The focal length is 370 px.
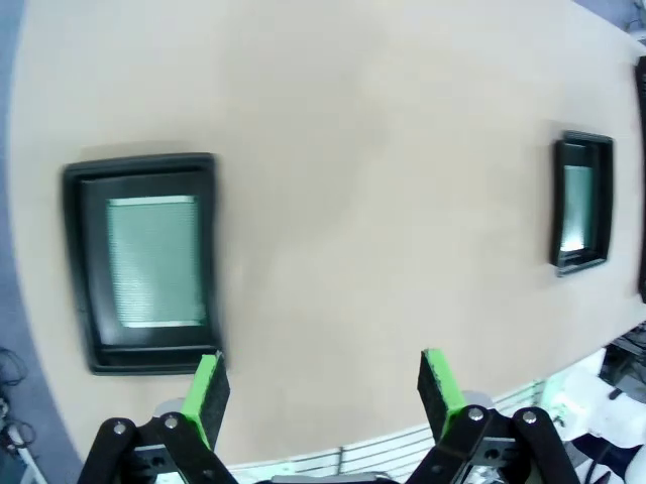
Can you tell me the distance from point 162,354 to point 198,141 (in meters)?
0.197

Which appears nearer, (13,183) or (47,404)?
(13,183)

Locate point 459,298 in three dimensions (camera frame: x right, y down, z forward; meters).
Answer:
(0.157, 0.060, 0.398)

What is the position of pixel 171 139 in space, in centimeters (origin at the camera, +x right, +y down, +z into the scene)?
(-13.2, -9.3, 28.7)

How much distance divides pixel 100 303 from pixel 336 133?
0.270 metres

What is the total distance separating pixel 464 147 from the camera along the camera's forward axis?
0.362 meters

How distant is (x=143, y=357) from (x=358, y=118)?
0.989 feet

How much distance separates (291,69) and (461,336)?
0.349 meters

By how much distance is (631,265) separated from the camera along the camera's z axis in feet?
1.676

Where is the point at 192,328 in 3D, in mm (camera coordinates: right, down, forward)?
(-122, 75, 319)

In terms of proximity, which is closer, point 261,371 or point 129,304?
point 129,304

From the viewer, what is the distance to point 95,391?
306 millimetres

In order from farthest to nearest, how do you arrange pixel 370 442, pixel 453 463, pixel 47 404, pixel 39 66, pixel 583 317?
pixel 47 404 > pixel 370 442 > pixel 583 317 > pixel 39 66 > pixel 453 463

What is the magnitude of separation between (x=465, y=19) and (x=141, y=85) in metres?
0.345

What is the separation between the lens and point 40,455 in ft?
3.609

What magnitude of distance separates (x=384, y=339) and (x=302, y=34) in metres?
0.318

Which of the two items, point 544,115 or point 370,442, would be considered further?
point 370,442

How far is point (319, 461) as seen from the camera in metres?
0.542

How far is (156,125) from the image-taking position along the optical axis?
0.281 metres

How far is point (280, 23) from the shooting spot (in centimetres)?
28.9

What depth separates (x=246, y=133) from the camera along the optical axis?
0.996 feet

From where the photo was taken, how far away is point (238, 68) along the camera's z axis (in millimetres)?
289

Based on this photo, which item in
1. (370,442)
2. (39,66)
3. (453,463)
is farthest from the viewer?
(370,442)
